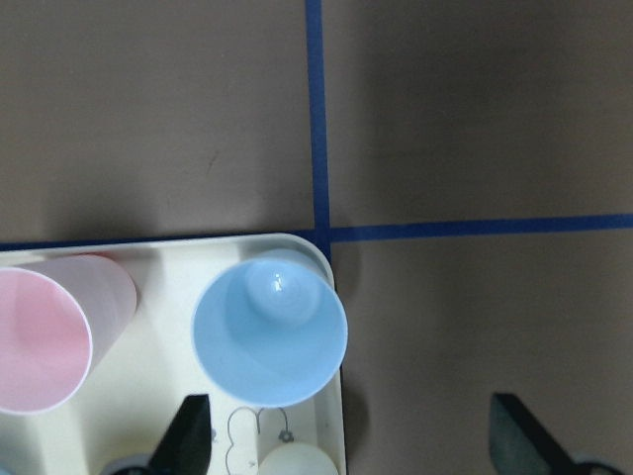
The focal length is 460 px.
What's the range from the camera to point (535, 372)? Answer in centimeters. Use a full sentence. From the viewpoint of this photo, point (535, 372) is 31.7 centimeters away.
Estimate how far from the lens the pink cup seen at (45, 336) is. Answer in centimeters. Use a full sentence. Looking through the camera, the pink cup seen at (45, 336) is about 27.6 centimeters away.
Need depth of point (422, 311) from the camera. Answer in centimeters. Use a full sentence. From the lens, point (422, 311) is about 31.0 centimeters away.
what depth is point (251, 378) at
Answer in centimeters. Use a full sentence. From the look of it, point (251, 378) is 25.0 centimeters from the camera.
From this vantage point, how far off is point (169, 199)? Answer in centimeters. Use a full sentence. From the lens, point (169, 199) is about 29.9 centimeters away.
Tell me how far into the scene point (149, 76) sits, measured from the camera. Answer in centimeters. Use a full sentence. The z-distance from the camera to point (149, 76) is 28.7 centimeters.
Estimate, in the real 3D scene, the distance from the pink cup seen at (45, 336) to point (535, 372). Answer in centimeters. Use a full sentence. The actual distance between the pink cup seen at (45, 336) and point (535, 372) is close to 31.9 centimeters.
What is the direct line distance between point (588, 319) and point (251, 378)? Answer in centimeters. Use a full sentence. A straight line from point (588, 319) to point (251, 378) would be 22.9 centimeters long.
